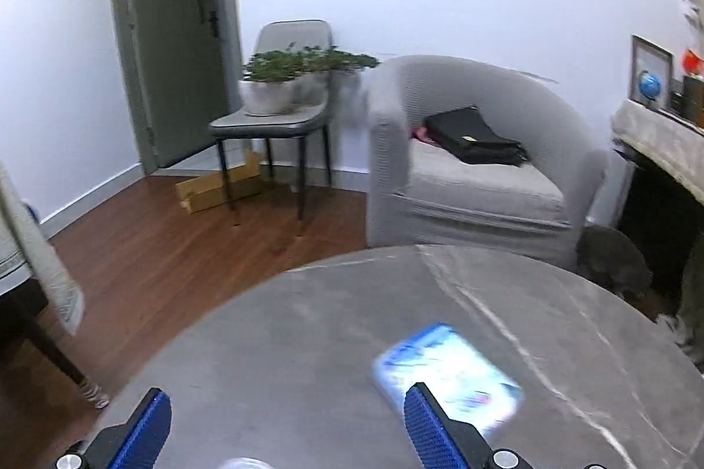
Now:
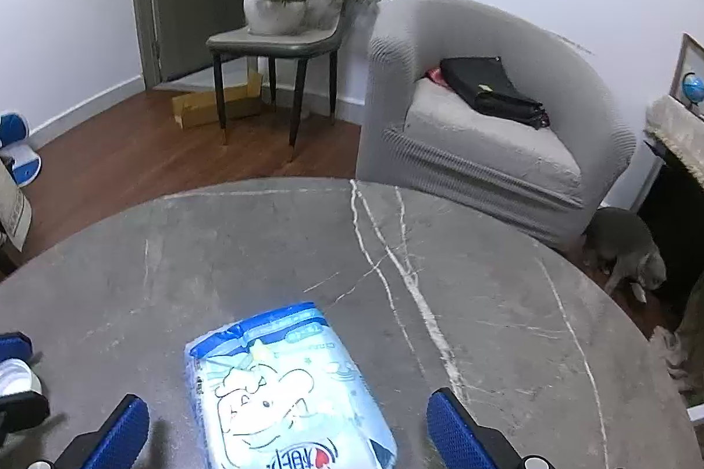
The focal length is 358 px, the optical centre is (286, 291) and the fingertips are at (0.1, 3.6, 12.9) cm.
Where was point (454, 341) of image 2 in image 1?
[533, 351]
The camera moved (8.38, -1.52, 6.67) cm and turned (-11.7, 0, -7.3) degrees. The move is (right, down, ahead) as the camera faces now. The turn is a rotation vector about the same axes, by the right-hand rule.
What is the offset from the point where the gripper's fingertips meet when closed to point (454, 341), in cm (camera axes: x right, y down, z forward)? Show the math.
In image 1: (533, 351)
Lens distortion: too large to triangulate
Depth by eye ≈ 14.7 cm
Right of the camera ≈ 7.5 cm
Down from the camera ≈ 2.2 cm
From the fingertips = (right, down, depth) - fingertips = (7.5, 2.2, 14.7) - (0.1, 3.6, 12.9) = (7.4, -1.4, 1.8) cm
Would closing now pinch that exact spot? no
